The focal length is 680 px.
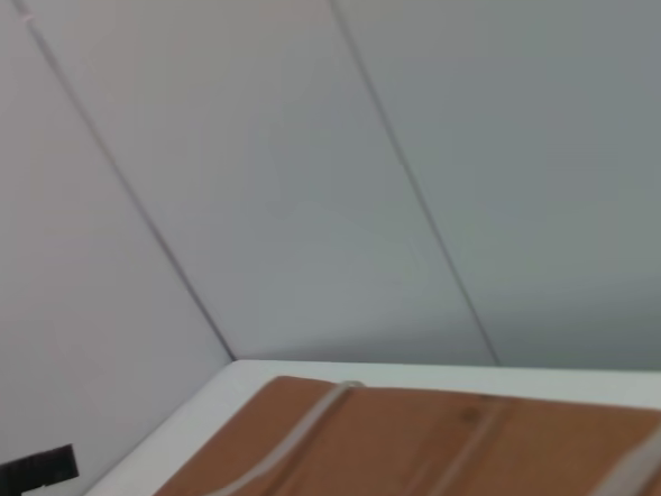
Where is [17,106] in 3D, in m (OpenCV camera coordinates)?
(-0.332, -0.151, 0.735)

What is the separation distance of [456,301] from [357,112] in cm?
21.4

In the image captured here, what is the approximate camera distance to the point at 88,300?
2.586 feet

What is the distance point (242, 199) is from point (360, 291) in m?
0.162

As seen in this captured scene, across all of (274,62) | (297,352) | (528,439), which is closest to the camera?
(528,439)

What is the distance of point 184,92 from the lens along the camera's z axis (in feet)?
2.277

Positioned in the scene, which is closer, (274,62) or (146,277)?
(274,62)

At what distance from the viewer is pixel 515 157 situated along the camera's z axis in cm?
55.6

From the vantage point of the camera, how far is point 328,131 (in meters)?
0.653

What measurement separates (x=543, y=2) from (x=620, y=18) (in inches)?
2.07

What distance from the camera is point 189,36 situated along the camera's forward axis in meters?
0.662

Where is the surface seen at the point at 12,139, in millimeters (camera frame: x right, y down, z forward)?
(-338, -115, 737)

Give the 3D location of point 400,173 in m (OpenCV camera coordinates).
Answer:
(0.066, -0.070, 0.640)

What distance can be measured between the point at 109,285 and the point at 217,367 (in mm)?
180

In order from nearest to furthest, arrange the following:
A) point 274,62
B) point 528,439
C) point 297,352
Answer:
point 528,439 → point 274,62 → point 297,352

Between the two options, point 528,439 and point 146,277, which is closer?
point 528,439

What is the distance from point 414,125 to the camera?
0.600 m

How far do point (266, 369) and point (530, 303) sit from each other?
33.5 cm

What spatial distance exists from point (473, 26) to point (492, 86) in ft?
0.159

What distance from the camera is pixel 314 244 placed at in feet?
2.385

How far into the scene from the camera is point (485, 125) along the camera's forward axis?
0.556 metres

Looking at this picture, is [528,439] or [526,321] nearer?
[528,439]

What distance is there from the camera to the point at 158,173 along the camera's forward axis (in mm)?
772
